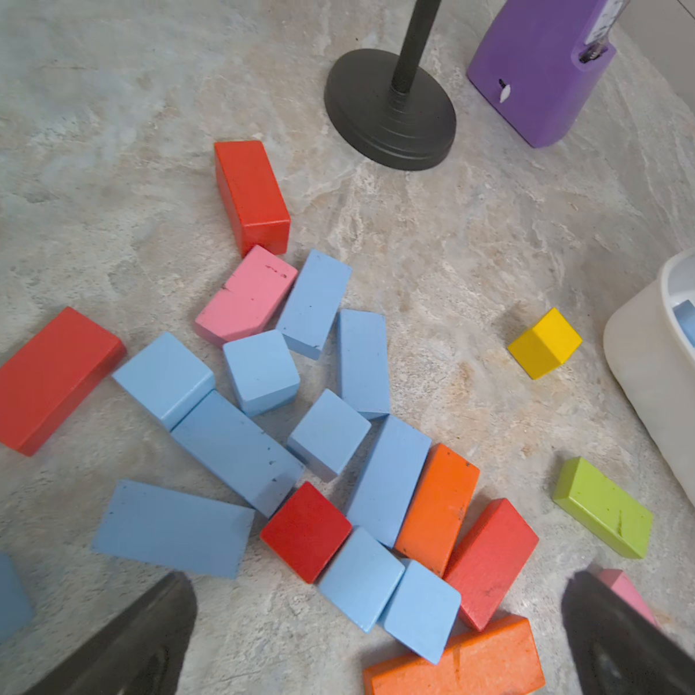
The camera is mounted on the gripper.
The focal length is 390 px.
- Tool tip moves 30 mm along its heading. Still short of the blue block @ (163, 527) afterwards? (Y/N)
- Y
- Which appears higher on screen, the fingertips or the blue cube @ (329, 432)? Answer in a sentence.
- The blue cube @ (329, 432) is higher in the image.
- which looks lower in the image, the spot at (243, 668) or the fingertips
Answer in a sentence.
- The spot at (243, 668) is lower in the image.
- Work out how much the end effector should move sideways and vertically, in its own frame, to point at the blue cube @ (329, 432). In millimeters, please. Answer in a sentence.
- To line the gripper up with the blue cube @ (329, 432) in its own frame, it should move 25 mm left and 22 mm down.
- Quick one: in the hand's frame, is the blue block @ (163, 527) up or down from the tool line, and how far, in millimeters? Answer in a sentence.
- In the end effector's frame, the vertical correction needed to align with the blue block @ (163, 527) is 43 mm down.
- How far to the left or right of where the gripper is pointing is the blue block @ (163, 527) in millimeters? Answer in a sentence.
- The lateral shift required before the jaws line up with the blue block @ (163, 527) is 92 mm left.
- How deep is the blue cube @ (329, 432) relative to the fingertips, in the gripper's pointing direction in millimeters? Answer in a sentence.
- Measured along the approach axis, the fingertips are short of the blue cube @ (329, 432) by 88 mm.
